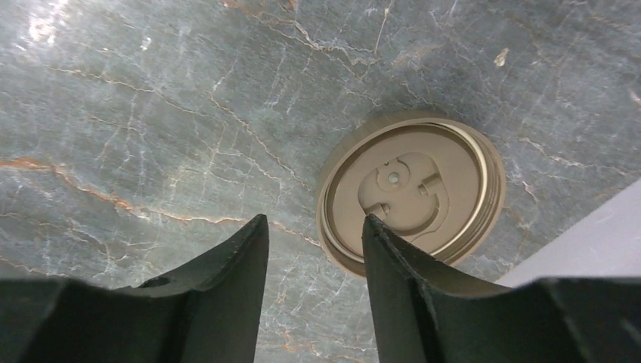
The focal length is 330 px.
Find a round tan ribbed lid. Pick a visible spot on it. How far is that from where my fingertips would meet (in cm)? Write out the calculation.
Where the fingertips would meet: at (315, 219), depth: about 15.0 cm
Round tan ribbed lid: at (413, 172), depth: about 20.1 cm
Forward = object depth - fingertip depth = 20.1 - 15.0 = 5.1 cm
Right of the fingertips: about 6.0 cm
Down from the fingertips: about -2.3 cm
Total distance = sqrt(forward^2 + right^2 + down^2) = sqrt(5.1^2 + 6.0^2 + (-2.3)^2) = 8.2 cm
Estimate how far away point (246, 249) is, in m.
0.100
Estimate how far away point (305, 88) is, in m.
0.175
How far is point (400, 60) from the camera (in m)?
0.174
